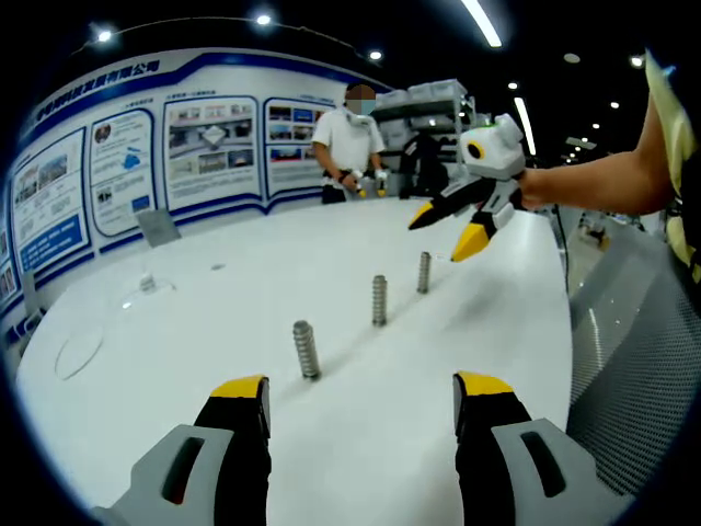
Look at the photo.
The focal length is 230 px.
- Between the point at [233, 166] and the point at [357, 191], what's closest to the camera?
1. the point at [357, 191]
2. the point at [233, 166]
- 1
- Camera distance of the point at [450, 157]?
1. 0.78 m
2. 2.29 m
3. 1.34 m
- 2
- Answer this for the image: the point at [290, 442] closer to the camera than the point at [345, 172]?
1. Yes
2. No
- 1
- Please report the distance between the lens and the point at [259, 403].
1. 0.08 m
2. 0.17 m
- 1
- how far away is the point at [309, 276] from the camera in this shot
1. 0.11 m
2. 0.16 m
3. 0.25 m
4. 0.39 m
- 4
